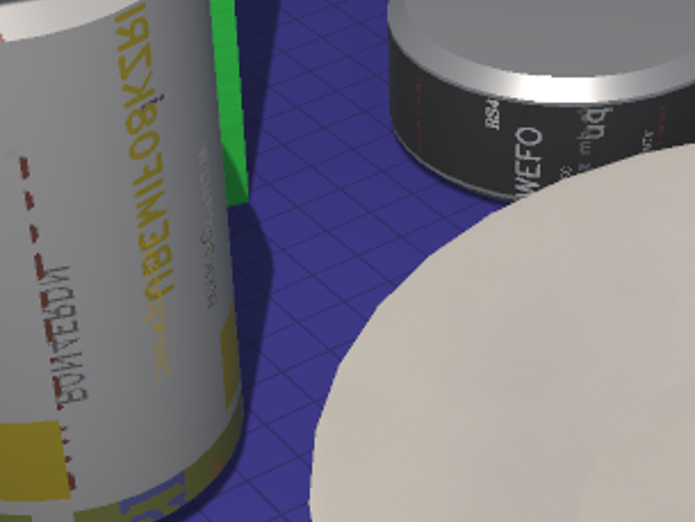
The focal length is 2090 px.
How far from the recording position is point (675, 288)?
1.452 ft

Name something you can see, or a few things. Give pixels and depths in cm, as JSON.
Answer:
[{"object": "can", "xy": [561, 51], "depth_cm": 47.5}, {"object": "jar", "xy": [17, 149], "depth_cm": 33.9}]

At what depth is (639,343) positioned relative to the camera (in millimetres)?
433

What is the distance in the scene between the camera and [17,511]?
1.266 feet

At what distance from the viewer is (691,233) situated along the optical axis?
1.477ft

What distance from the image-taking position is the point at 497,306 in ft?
1.405
